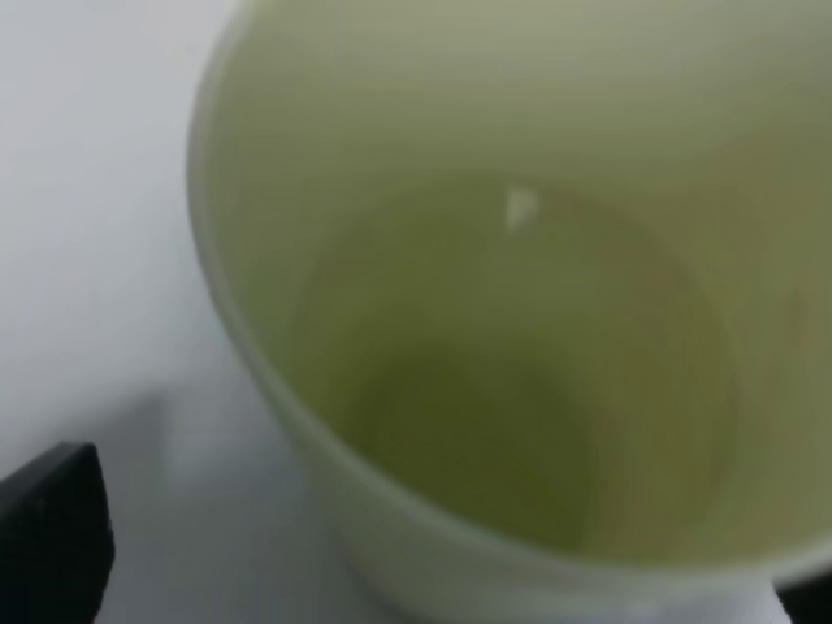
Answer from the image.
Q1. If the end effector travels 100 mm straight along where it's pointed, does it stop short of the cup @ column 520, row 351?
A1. no

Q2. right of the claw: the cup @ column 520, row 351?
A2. yes

